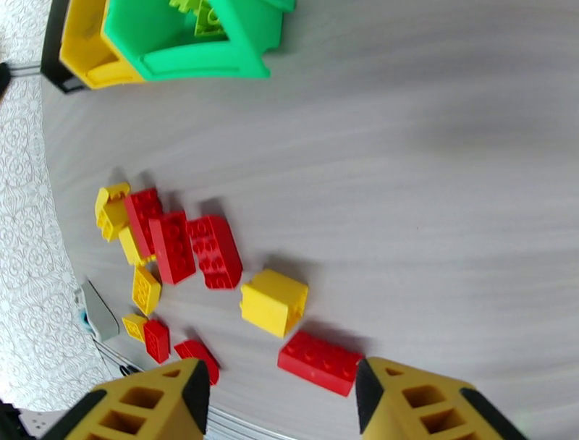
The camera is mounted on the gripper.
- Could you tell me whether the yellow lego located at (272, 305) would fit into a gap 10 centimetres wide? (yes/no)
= yes
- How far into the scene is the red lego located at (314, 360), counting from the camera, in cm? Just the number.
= 21
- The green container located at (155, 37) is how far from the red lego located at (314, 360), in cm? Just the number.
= 28
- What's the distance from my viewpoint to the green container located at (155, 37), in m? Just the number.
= 0.19
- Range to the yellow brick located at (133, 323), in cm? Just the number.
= 38
